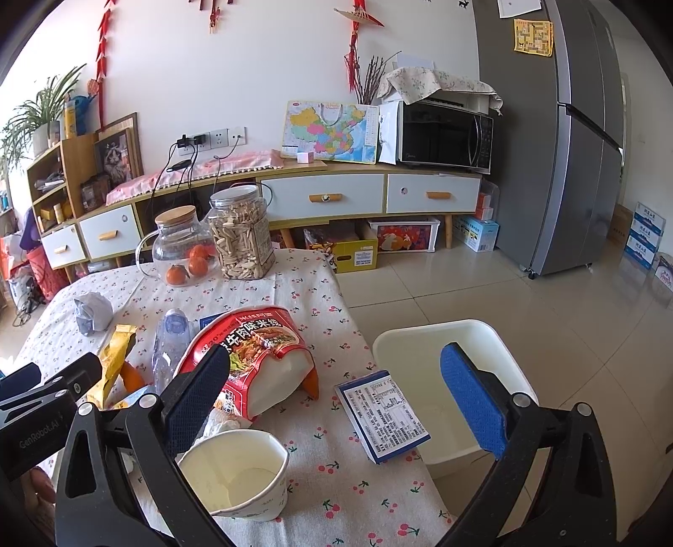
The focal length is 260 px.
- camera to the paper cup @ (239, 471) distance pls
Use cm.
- 16.4 centimeters.
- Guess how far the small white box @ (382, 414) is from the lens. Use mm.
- I'd say 217 millimeters.
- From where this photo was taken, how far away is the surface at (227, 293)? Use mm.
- That's 407 millimeters.
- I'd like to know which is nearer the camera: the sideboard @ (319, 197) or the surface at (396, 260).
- The sideboard @ (319, 197) is closest.
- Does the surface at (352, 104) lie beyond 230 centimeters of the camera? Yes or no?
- No.
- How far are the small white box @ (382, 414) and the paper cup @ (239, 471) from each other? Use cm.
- I get 14.3 centimeters.
